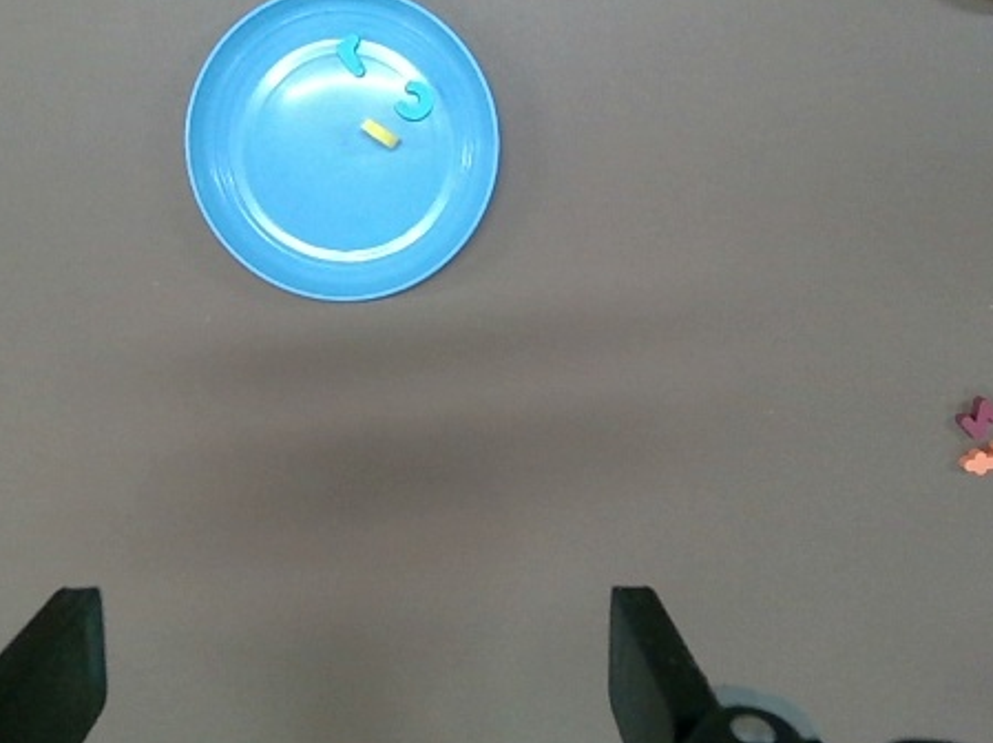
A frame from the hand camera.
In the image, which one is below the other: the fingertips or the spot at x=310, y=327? the fingertips
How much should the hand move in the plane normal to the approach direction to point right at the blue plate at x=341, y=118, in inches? 1.5 to the left, 5.2 up
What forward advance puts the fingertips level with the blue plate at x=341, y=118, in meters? 0.402
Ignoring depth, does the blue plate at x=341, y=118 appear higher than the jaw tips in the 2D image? yes
